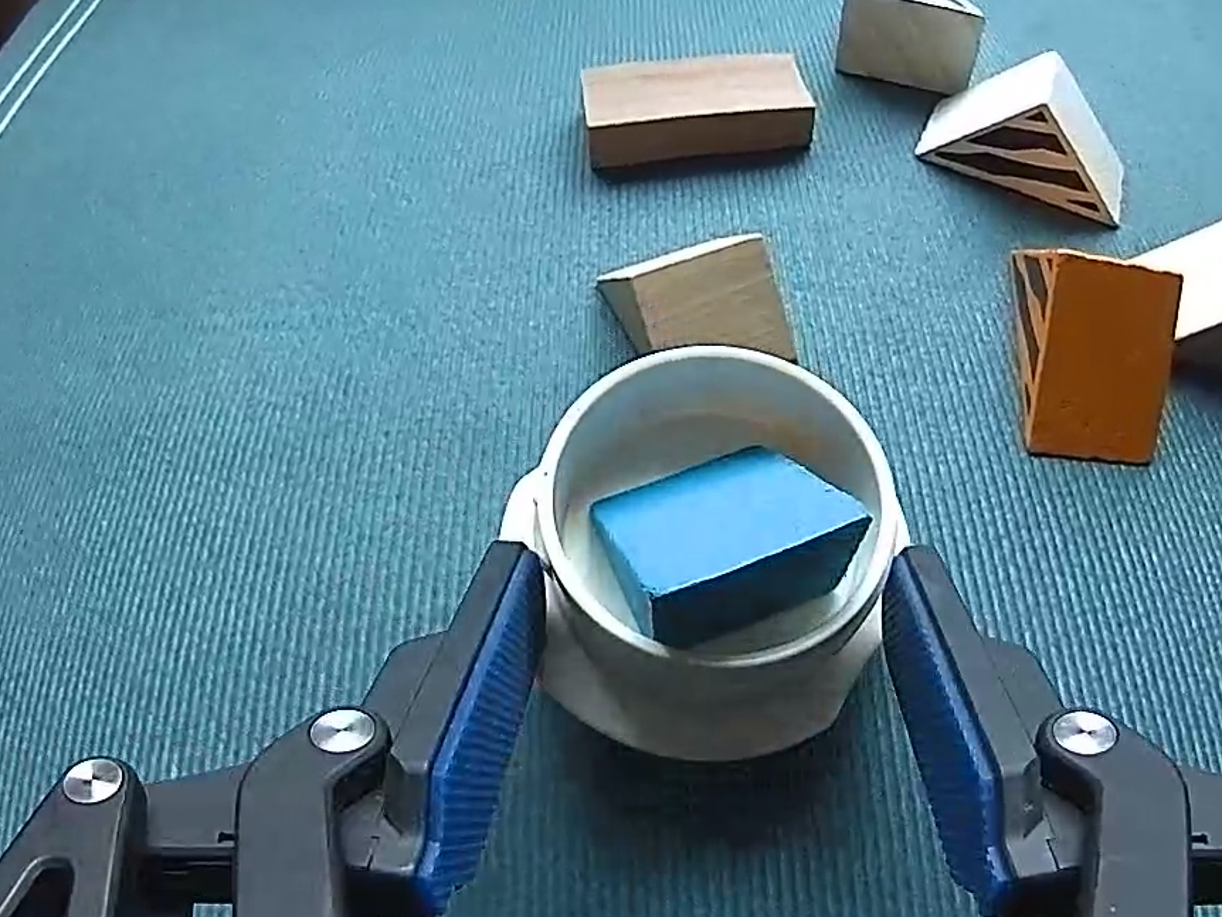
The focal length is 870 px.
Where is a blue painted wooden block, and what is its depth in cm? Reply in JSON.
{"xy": [729, 539], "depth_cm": 11.0}
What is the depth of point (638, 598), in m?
0.11
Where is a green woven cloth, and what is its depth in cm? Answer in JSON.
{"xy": [141, 369], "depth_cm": 17.3}
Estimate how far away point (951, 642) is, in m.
0.09
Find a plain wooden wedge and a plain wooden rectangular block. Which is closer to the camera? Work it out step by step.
Plain wooden wedge: at (701, 298), depth: about 17.3 cm
Plain wooden rectangular block: at (701, 109), depth: about 21.7 cm
Comparison: 17.3 < 21.7
Answer: plain wooden wedge
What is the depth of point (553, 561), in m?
0.11
